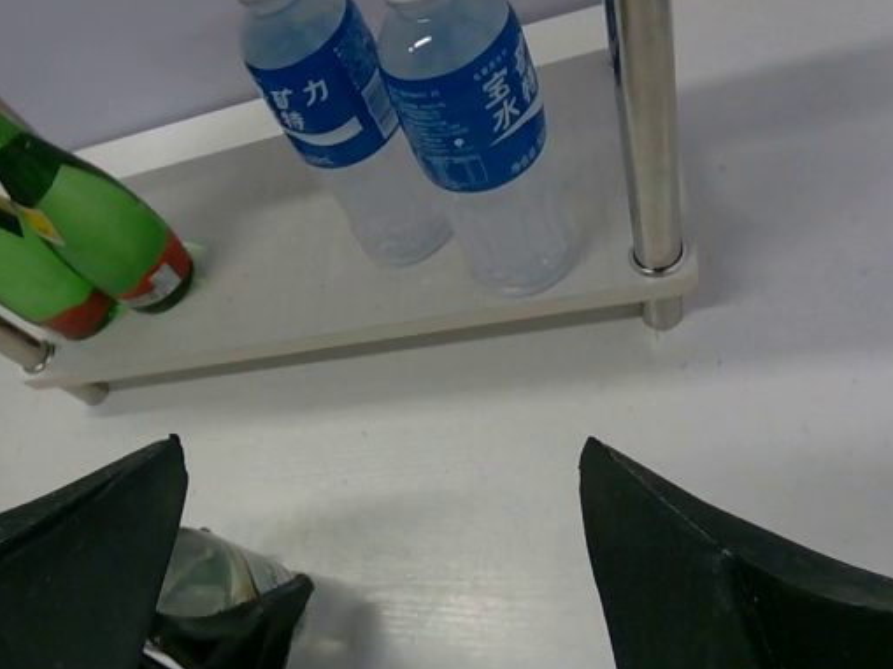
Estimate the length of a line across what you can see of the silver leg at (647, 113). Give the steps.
Actual size ~ 2.3 cm
Edges: (620, 116), (676, 111)
Size in pixels = sqrt((676 - 620)**2 + (116 - 111)**2) = 56 px
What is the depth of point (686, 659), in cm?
9.0
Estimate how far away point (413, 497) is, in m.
0.444
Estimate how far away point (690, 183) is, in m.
0.475
